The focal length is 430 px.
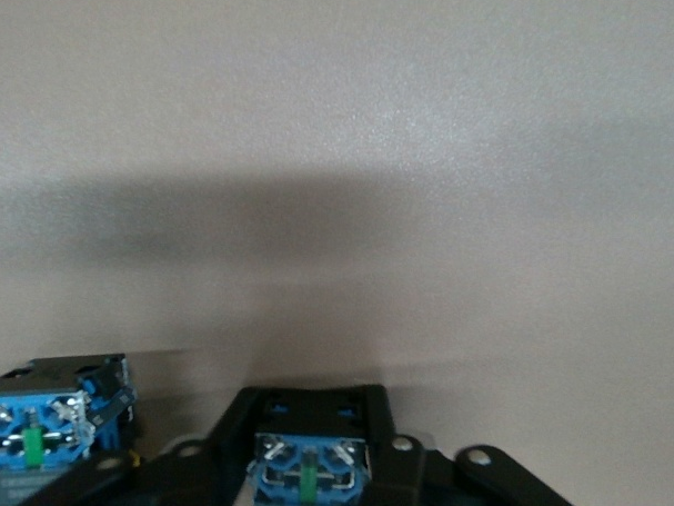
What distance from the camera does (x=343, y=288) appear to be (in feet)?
0.49

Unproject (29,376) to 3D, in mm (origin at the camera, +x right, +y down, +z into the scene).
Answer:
(-99, 40, 138)

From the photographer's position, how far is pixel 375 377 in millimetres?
156

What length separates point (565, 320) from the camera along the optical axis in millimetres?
153

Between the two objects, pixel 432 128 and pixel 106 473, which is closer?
pixel 106 473

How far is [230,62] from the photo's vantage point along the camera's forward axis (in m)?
0.14

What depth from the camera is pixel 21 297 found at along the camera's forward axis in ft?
0.49

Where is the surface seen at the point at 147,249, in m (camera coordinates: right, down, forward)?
(-0.065, -0.001, 0.146)

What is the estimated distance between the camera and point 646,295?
0.499ft

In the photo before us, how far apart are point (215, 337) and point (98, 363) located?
0.04 meters

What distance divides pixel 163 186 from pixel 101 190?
0.02 meters

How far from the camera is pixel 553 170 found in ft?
0.47

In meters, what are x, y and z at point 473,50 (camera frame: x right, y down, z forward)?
(0.044, -0.065, 0.137)

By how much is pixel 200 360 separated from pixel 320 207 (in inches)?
2.75

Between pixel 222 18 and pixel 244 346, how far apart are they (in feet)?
0.36

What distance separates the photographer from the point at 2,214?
0.470ft

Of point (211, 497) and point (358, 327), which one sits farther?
point (358, 327)

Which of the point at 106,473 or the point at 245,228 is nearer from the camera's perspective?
the point at 106,473

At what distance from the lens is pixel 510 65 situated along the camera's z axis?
0.452 feet

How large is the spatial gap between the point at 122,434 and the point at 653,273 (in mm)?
195
